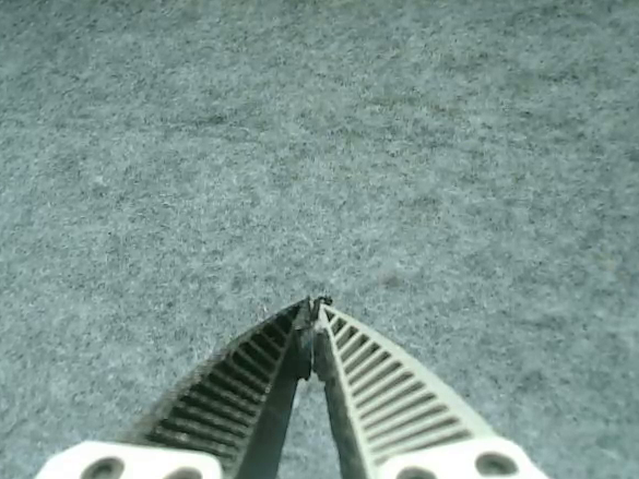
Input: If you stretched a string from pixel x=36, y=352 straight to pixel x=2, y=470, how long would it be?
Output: 41 mm.
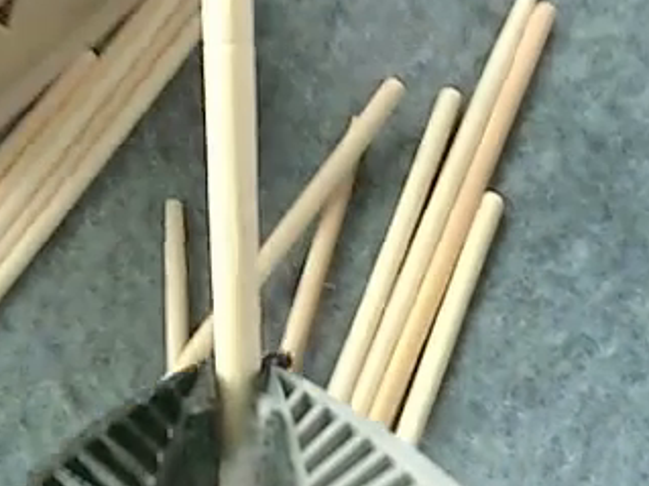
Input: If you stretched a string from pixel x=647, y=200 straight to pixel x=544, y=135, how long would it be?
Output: 29 mm.
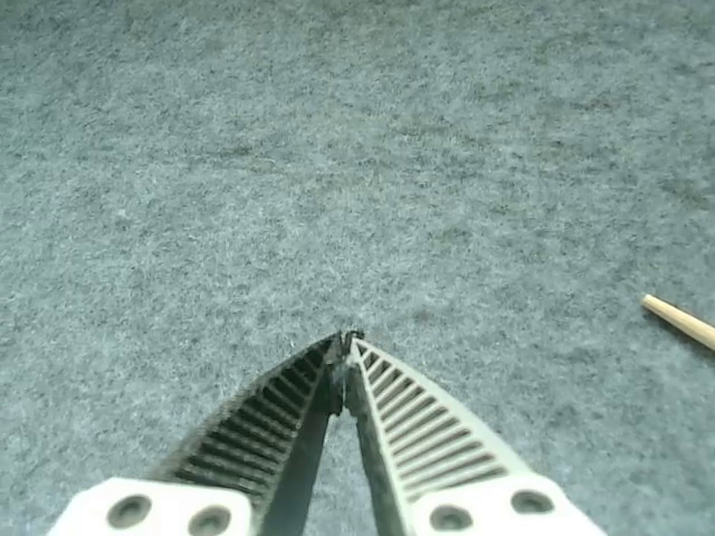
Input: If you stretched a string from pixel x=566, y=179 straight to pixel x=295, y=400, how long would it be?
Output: 128 mm.
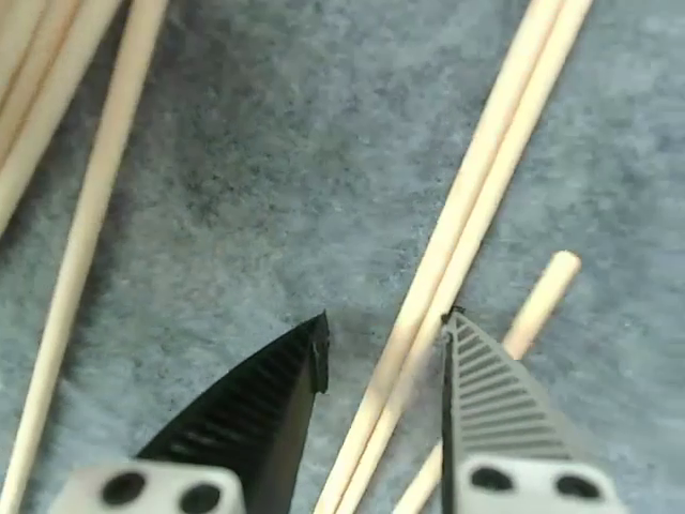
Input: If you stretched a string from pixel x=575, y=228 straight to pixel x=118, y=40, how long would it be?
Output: 106 mm.
